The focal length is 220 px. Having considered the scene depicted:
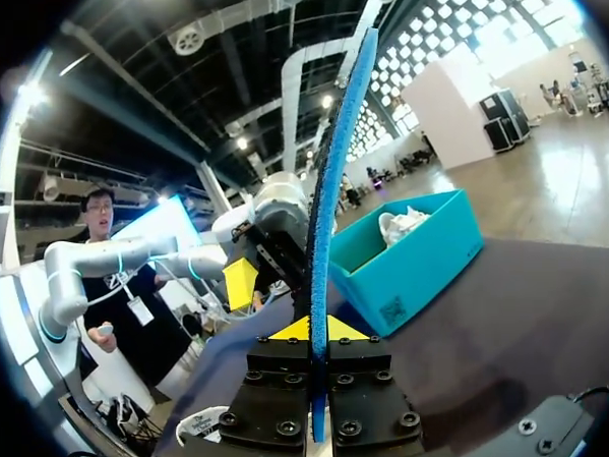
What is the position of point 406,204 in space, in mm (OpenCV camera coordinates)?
(284, -71, 552)

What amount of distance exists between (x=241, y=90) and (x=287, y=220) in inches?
246.18

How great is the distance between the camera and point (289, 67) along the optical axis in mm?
4541

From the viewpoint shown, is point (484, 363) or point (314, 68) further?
point (314, 68)

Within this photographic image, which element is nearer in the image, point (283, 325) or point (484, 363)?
point (484, 363)

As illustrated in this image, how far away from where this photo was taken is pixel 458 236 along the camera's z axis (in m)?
0.331

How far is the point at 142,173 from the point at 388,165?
8.095 meters

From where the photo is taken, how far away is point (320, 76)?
544.5 cm

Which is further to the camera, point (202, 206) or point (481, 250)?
point (202, 206)

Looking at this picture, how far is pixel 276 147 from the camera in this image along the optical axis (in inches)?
295.75

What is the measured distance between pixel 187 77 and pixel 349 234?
5.643 m

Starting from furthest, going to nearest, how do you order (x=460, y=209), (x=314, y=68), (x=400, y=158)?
1. (x=400, y=158)
2. (x=314, y=68)
3. (x=460, y=209)

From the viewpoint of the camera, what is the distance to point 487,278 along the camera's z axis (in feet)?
0.876

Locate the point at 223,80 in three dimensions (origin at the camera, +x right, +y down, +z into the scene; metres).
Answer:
(-2.183, -3.838, 4.317)

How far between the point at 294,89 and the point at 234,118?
80.20 inches

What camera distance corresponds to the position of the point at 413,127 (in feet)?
18.986

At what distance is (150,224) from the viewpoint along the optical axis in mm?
1605

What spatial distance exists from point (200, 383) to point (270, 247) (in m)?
0.602

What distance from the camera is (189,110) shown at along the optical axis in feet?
15.142

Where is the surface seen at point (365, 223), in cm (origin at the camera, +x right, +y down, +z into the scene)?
(19.8, -1.7, 67.9)

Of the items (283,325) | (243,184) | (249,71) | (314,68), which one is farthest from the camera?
(243,184)

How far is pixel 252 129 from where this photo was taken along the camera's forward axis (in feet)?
21.380

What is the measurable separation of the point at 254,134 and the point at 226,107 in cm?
157.4
